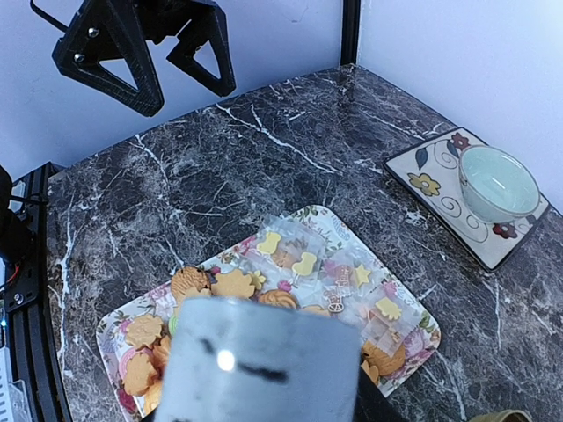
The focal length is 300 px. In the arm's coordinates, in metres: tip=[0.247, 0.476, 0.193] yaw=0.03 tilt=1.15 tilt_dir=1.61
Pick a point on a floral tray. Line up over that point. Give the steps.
Floral tray: pixel (420, 343)
Where the gripper would land: (280, 402)
Error right in the image: about 0.137 m
Error up in the image: about 0.043 m
Image right, in the arm's axes = (cos(yaw), sin(yaw)) = (cos(0.03), sin(0.03)) = (1.000, 0.030)
Image up, in the arm's axes = (-sin(yaw), cos(yaw)) = (-0.030, 1.000)
Move = error right * image right + error up * image up = 0.137 * (1.000, 0.030) + 0.043 * (-0.030, 1.000) = (0.136, 0.047) m
New position = tip + move = (0.247, 0.476) + (0.136, 0.047) = (0.383, 0.523) m
Length of the move = sqrt(0.136^2 + 0.047^2) = 0.144 m
Lined up before the move (within 0.02 m)? 0.144 >= 0.02, so no
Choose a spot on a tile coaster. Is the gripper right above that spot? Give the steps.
Tile coaster: pixel (427, 169)
Where the gripper would land: (280, 402)
Error right in the image: about 0.215 m
Error up in the image: about 0.278 m
Image right, in the arm's axes = (cos(yaw), sin(yaw)) = (cos(0.03), sin(0.03)) = (1.000, 0.030)
Image up, in the arm's axes = (-sin(yaw), cos(yaw)) = (-0.030, 1.000)
Move = error right * image right + error up * image up = 0.215 * (1.000, 0.030) + 0.278 * (-0.030, 1.000) = (0.207, 0.284) m
New position = tip + move = (0.247, 0.476) + (0.207, 0.284) = (0.454, 0.760) m
Length of the move = sqrt(0.207^2 + 0.284^2) = 0.351 m
Lined up (within 0.02 m)? 0.351 >= 0.02, so no
